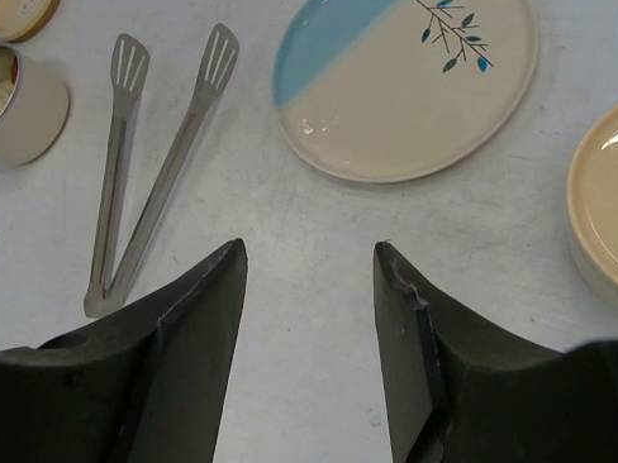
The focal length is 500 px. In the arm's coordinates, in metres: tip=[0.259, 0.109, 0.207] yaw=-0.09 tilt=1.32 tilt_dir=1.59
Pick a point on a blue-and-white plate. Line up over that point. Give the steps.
Blue-and-white plate: at (407, 62)
Where the gripper would land: (440, 335)
Gap right in the image ≈ -0.006 m
Gap up in the image ≈ 0.201 m
Image right, in the arm's axes = (cos(yaw), sin(yaw)) = (cos(-0.09), sin(-0.09)) = (0.996, -0.090)
Image up, in the arm's axes = (-sin(yaw), cos(yaw)) = (0.090, 0.996)
Move = gap right × image right + gap up × image up = -0.006 × (0.996, -0.090) + 0.201 × (0.090, 0.996) = (0.012, 0.201) m
Goal = tip + move = (0.259, 0.109) + (0.012, 0.201) = (0.271, 0.310) m
Length of the move = √(0.012² + 0.201²) = 0.201 m
Already lined up (within 0.02 m)? 0.201 ≥ 0.02, so no
